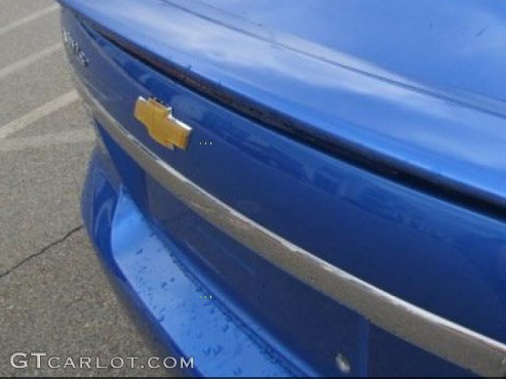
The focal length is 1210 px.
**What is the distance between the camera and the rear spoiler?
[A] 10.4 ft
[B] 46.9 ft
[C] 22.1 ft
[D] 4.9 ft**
[D]

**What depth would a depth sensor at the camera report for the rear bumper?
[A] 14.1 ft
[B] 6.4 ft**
[B]

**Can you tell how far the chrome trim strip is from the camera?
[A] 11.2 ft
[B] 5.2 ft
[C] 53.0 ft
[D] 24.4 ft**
[B]

